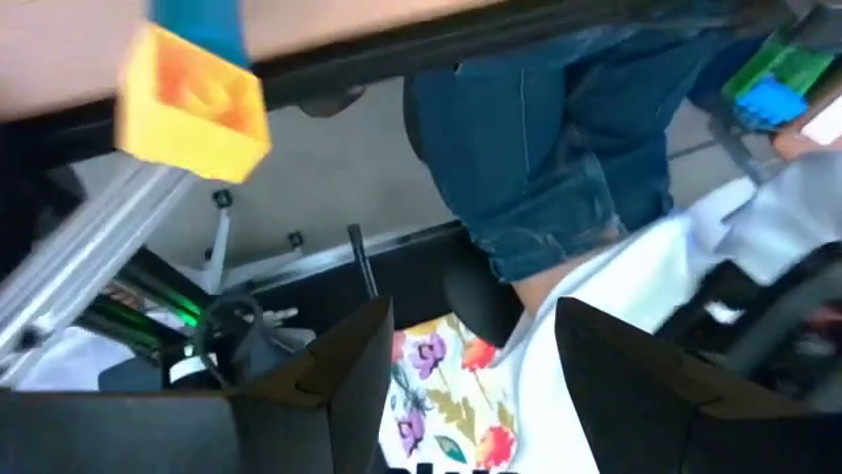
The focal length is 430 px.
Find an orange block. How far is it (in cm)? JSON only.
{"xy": [191, 109], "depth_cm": 11.6}
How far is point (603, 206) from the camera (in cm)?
61.3
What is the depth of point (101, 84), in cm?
19.5
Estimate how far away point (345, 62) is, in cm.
22.1
